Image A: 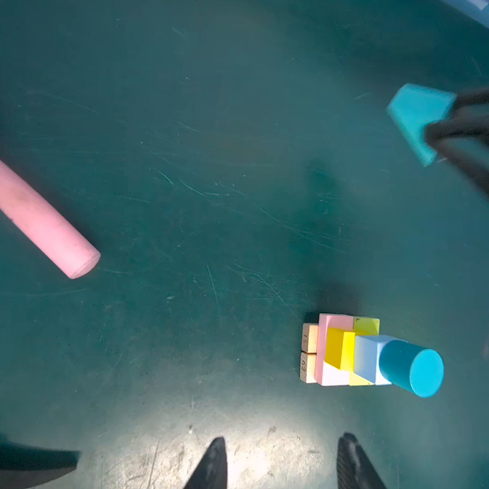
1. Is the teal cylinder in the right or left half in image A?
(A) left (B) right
(B) right
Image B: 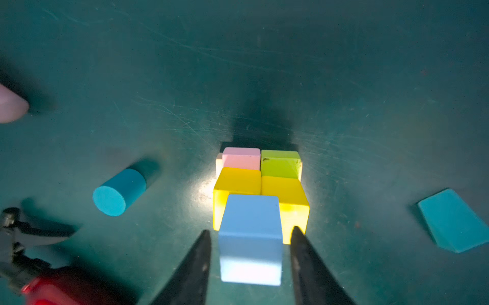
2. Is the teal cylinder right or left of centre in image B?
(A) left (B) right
(A) left
